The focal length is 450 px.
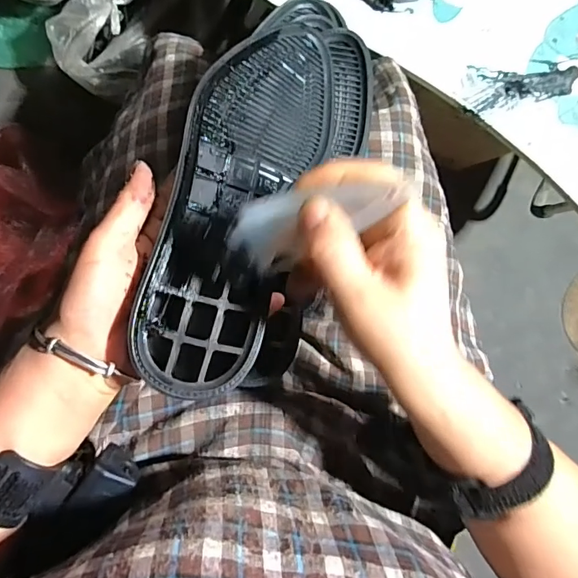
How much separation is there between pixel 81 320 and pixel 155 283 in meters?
0.046

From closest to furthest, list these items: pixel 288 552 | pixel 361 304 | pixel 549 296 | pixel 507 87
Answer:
pixel 361 304 < pixel 288 552 < pixel 507 87 < pixel 549 296

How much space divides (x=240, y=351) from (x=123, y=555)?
109mm

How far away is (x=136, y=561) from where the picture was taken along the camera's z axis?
209 millimetres

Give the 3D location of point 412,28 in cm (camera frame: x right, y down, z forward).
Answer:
(12.9, -27.3, 45.2)

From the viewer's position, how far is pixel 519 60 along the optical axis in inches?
18.95

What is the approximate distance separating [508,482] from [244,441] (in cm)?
16.8

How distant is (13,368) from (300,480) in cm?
18.5

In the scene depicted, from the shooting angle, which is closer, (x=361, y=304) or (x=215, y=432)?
(x=361, y=304)

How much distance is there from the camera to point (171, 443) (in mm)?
333

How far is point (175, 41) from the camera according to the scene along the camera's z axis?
1.371 ft

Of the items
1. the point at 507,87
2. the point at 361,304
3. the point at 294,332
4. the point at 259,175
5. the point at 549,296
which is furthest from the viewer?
the point at 549,296

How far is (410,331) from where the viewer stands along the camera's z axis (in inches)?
8.61

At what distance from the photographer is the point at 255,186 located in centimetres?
28.6

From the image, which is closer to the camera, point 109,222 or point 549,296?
point 109,222

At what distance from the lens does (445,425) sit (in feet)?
0.800

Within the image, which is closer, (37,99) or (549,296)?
(37,99)

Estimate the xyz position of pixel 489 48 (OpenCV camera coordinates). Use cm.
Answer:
(21.7, -26.1, 47.4)

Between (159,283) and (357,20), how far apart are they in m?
0.360

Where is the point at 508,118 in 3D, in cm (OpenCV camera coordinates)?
(24.2, -19.0, 49.0)

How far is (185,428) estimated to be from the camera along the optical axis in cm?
33.4

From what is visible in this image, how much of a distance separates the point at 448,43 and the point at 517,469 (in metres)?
0.418

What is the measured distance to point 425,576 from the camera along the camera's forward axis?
9.53 inches
